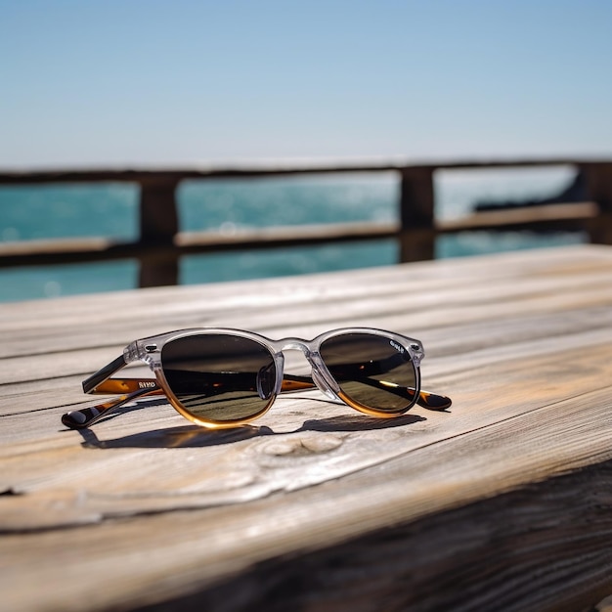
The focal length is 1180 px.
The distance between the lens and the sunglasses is 53.8 cm.
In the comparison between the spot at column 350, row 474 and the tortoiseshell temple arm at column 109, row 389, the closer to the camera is the spot at column 350, row 474.
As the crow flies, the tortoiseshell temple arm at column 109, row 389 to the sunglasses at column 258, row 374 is 8.4 cm.
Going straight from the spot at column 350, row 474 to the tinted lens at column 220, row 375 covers 9.9 cm.
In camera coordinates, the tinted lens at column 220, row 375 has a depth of 53.2 cm.
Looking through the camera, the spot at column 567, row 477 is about 47.3 cm away.
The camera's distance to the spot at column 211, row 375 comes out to 53.0 cm.
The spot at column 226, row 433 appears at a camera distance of 50.9 cm.
